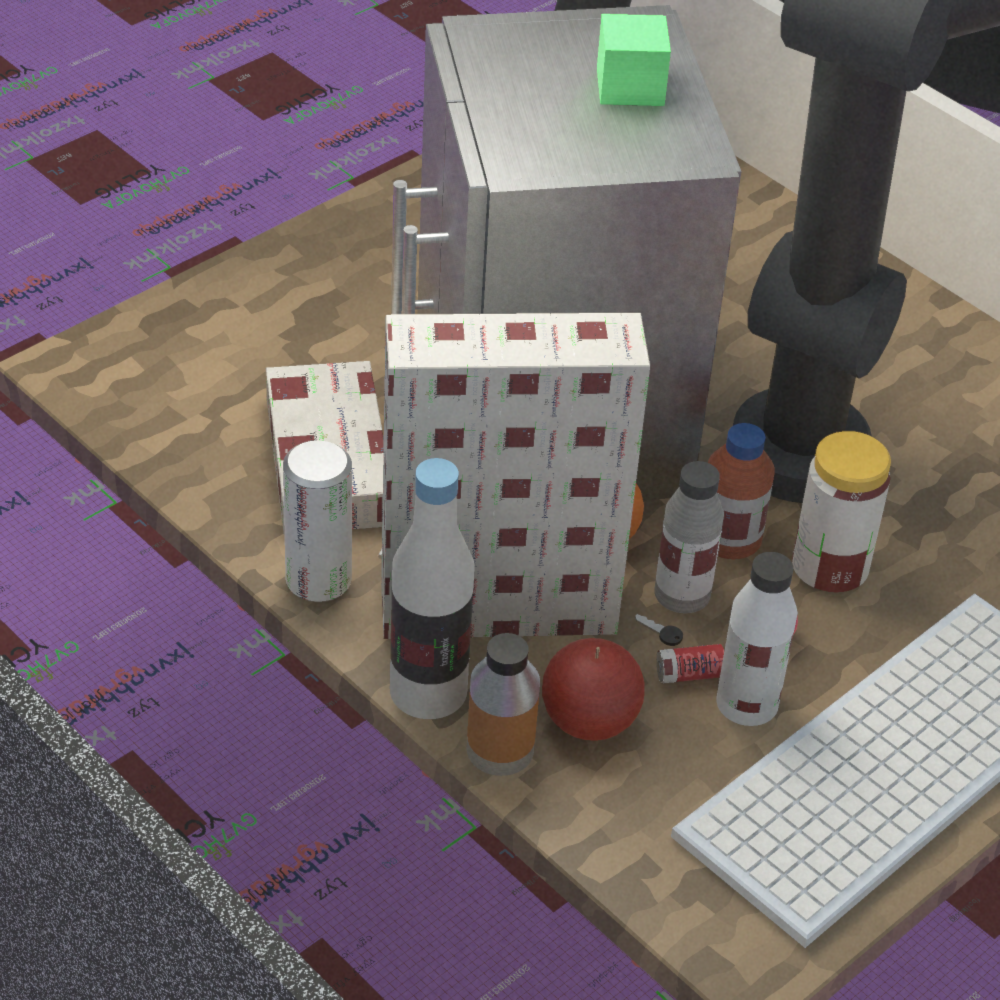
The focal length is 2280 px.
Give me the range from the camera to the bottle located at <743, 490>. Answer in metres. 1.82 m.
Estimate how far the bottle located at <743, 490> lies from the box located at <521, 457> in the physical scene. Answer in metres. 0.24 m.
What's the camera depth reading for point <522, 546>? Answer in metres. 1.73 m.
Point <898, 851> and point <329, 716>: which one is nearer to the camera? Point <898, 851>.
